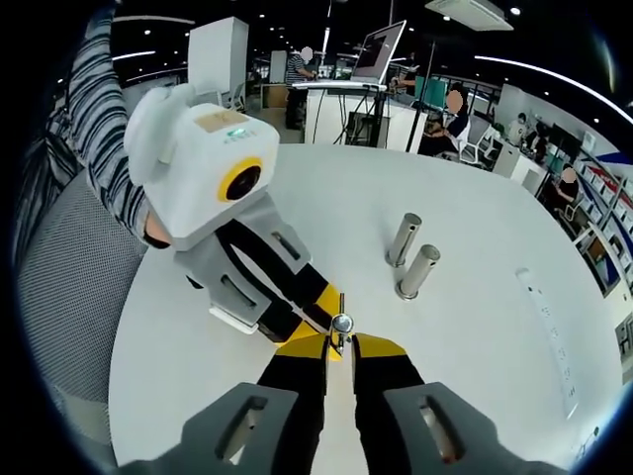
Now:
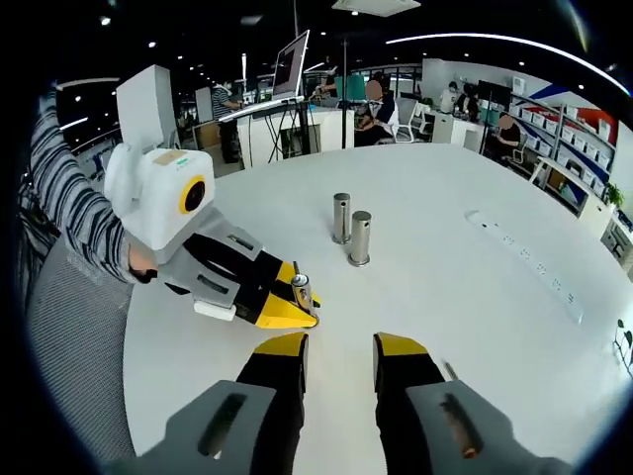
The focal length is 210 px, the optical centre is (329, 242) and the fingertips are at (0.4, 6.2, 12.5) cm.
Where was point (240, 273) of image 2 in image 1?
[275, 285]
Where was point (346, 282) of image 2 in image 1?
[389, 312]
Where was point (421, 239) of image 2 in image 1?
[472, 288]
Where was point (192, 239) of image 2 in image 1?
[228, 227]
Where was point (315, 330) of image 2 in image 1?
[338, 363]
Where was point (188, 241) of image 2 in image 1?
[222, 229]
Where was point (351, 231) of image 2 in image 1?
[410, 260]
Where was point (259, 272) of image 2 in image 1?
[298, 289]
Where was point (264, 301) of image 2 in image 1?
[294, 329]
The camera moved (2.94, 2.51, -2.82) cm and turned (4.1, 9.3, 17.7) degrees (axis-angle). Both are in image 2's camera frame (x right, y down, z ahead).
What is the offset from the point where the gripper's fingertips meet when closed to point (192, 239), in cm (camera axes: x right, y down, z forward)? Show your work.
Same point in image 1: (228, 227)
Lens distortion: noticeable, but triangulation still works here
Corrected for the turn = (228, 227) rotated by (-4.1, -9.3, -17.7) degrees = (185, 281)
Parallax in y = 281 - 239 = 42 px
Pixels from centre = 281 - 242 = 39 px
Depth = (focal length · move down - pixels from centre · move ahead) / parallax = (210 · 2.51 - 39 · (-2.82)) / 42 = (527.1 - (-109.98)) / 42 = 637.08 / 42 = 15.2 cm
Right of the camera ≈ -11.8 cm
Down from the camera ≈ -0.2 cm
From the fingertips = (right, down, depth) - fingertips = (-11.8, -0.2, 15.2) - (0.4, 6.2, 12.5) = (-12.2, -6.4, 2.7) cm
Would closing now pinch that exact spot? no
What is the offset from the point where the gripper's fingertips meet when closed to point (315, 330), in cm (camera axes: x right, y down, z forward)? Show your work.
Same point in image 1: (338, 363)
Lens distortion: too large to triangulate
Depth by eye ≈ 18.3 cm
Right of the camera ≈ -1.4 cm
Down from the camera ≈ 8.2 cm
From the fingertips = (right, down, depth) - fingertips = (-1.4, 8.2, 18.3) - (0.4, 6.2, 12.5) = (-1.8, 2.0, 5.8) cm
Would closing now pinch that exact spot? no
